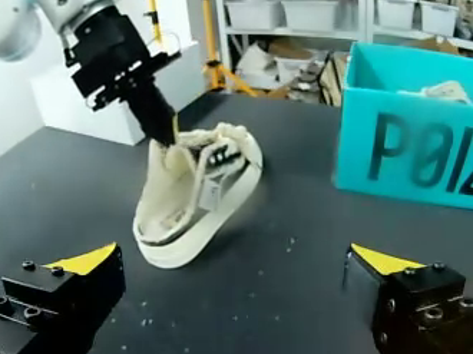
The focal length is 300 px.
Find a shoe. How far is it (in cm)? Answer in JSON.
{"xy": [201, 177], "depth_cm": 34.4}
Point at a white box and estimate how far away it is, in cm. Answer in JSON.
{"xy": [396, 9], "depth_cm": 175.6}
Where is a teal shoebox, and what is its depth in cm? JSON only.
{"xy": [440, 135], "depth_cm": 31.6}
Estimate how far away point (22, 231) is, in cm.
38.4
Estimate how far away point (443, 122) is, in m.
0.31
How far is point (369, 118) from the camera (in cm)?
35.0
